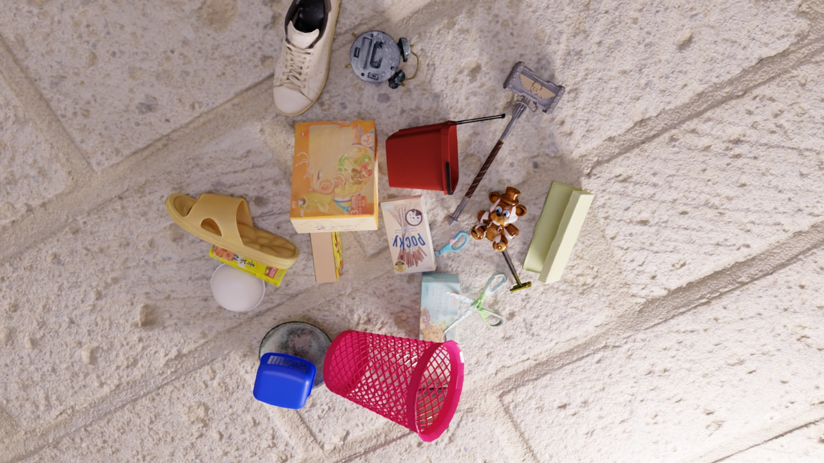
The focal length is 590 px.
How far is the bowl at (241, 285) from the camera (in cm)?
117.6
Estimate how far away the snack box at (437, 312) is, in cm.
117.6
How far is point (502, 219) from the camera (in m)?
1.081
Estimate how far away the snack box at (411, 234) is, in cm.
113.9
